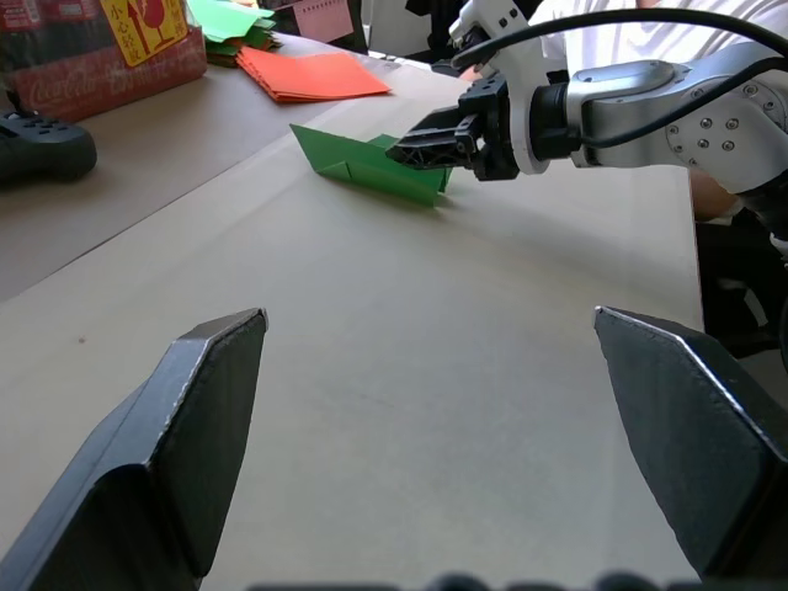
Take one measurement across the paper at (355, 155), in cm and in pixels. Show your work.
Actual size ≈ 13.2 cm
Edges: (297, 138), (447, 182)
Size in pixels = sqrt((447 - 297)^2 + (182 - 138)^2) = 156 px
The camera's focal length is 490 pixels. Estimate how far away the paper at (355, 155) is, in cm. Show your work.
Distance = focal length * actual size / size in pixels = 490 * 13.2 / 156 = 41.5 cm
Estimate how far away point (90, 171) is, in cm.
38.5
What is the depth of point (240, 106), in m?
0.52
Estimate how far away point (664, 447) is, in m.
0.08
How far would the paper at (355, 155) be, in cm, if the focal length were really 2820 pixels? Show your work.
Distance = focal length * actual size / size in pixels = 2820 * 13.2 / 156 = 238.6 cm
